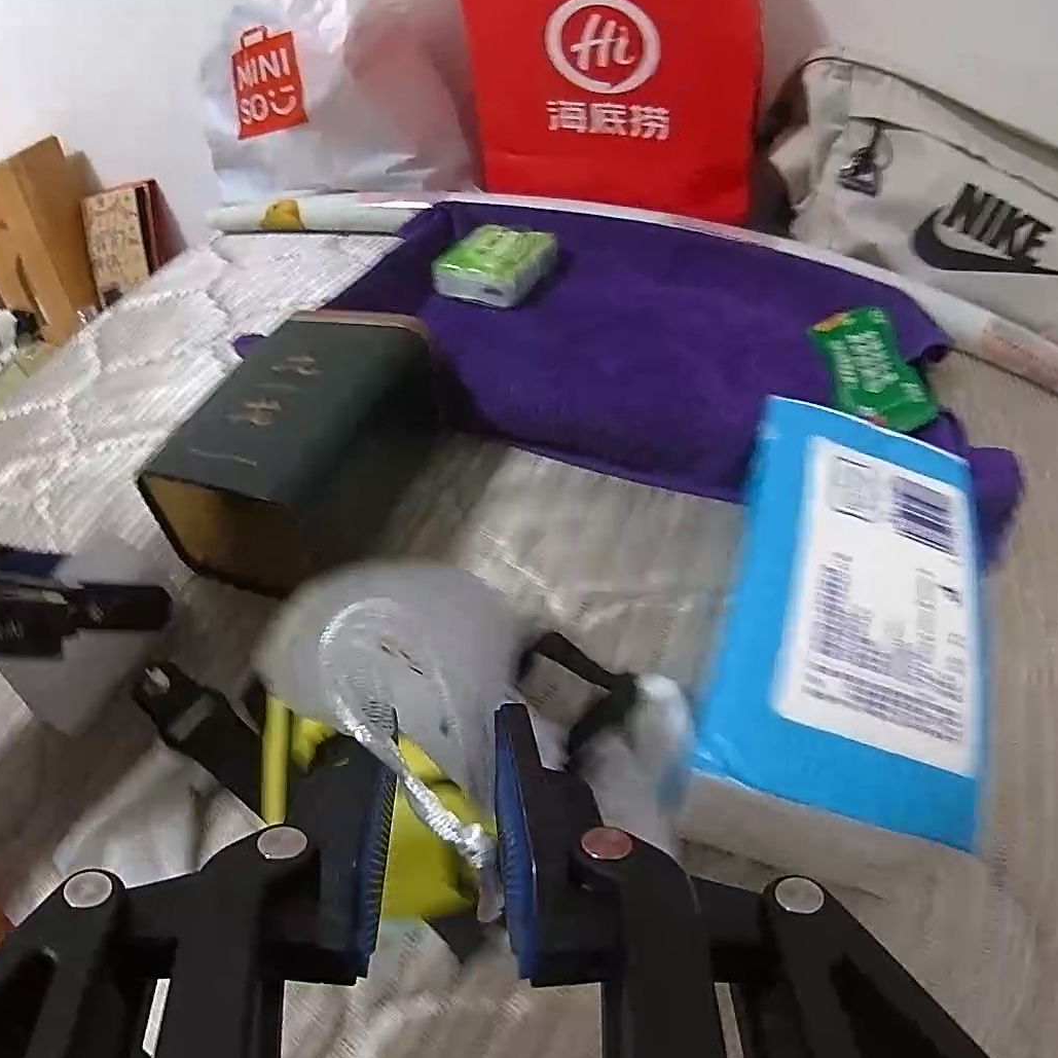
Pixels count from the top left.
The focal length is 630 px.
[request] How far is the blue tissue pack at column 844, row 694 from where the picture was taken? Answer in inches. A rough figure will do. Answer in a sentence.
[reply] Measured from the camera, the blue tissue pack at column 844, row 694 is 5 in away.
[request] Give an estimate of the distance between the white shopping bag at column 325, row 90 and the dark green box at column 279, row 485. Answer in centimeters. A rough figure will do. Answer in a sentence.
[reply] The distance of the white shopping bag at column 325, row 90 from the dark green box at column 279, row 485 is about 40 cm.
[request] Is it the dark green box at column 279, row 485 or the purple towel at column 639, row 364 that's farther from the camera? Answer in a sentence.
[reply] Of the dark green box at column 279, row 485 and the purple towel at column 639, row 364, the one with the larger depth is the purple towel.
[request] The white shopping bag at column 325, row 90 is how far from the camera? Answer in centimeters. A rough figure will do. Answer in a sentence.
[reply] Along the camera's viewing axis, the white shopping bag at column 325, row 90 is 40 cm out.
